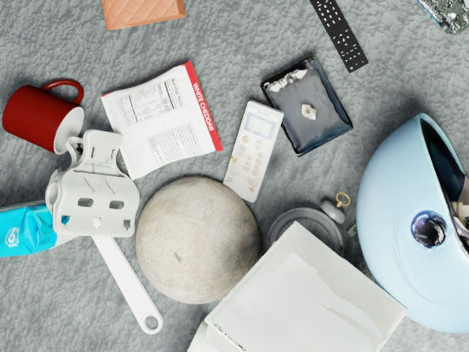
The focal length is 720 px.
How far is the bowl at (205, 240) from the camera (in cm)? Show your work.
Edge pixels: (197, 175), (197, 304)
True size ≈ 17.4 cm
Size in pixels = 304 - 175 = 129 px
Depth = focal length * true size / size in pixels = 720 * 17.4 / 129 = 97.1 cm
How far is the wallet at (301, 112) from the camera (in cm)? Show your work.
Edge pixels: (286, 69), (326, 143)
True size ≈ 11.4 cm
Size in pixels = sqrt((326 - 286)^2 + (143 - 69)^2) = 84 px
Depth = focal length * true size / size in pixels = 720 * 11.4 / 84 = 97.7 cm
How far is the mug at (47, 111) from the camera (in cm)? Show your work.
Edge pixels: (1, 117), (84, 117)
True size ≈ 11.5 cm
Size in pixels = 84 - 1 = 83 px
Depth = focal length * true size / size in pixels = 720 * 11.5 / 83 = 99.8 cm
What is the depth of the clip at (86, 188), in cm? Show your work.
Edge pixels: (93, 129), (94, 237)
True size ≈ 14.6 cm
Size in pixels = sqrt((94 - 93)^2 + (237 - 129)^2) = 108 px
Depth = focal length * true size / size in pixels = 720 * 14.6 / 108 = 97.3 cm
